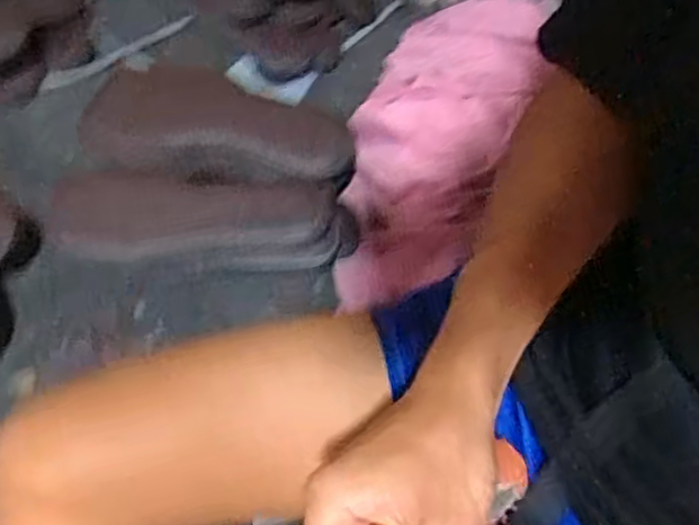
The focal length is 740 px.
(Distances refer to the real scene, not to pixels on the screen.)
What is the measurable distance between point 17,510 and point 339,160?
1.291 feet

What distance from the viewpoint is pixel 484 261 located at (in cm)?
36.3

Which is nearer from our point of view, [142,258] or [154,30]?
[142,258]

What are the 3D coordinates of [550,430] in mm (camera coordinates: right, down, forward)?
(114, 95, 419)

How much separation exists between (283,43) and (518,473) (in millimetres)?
560

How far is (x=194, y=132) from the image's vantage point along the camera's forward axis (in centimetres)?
67.5

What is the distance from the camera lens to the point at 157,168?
2.228 feet

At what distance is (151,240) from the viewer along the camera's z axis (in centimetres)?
69.0

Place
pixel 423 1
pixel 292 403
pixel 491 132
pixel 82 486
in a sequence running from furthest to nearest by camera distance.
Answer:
pixel 423 1 → pixel 491 132 → pixel 292 403 → pixel 82 486

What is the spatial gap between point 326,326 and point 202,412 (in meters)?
0.104

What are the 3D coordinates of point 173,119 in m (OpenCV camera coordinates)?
(-0.161, -0.131, 0.684)

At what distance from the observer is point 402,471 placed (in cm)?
31.3

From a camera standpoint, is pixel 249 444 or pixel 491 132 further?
pixel 491 132

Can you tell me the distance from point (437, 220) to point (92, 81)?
1.365 ft

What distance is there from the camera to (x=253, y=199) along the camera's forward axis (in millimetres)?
665

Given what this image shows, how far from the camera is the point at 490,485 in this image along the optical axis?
31.4cm

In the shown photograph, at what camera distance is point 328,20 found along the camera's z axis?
802 millimetres

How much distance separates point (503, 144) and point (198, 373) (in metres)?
0.350

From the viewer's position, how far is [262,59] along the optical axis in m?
0.797

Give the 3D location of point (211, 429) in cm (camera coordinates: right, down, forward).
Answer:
(-7.8, 9.4, 41.8)

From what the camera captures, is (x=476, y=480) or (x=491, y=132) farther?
(x=491, y=132)

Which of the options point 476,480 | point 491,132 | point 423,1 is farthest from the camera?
point 423,1

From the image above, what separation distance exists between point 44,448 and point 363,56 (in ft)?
1.809
